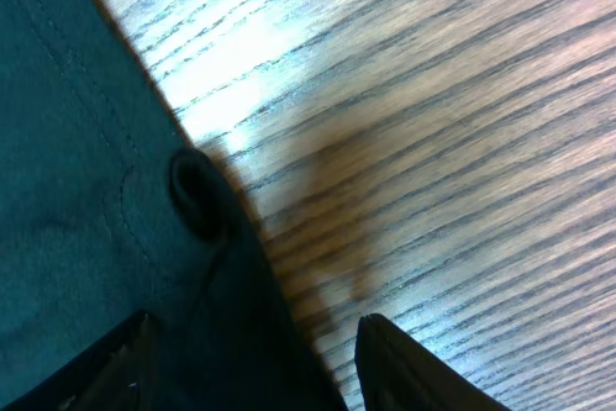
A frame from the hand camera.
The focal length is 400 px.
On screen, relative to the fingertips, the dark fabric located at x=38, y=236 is higher.
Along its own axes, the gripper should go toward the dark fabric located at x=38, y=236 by 6 cm to the left and 1 cm up.
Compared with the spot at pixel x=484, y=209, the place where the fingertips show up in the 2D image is lower.
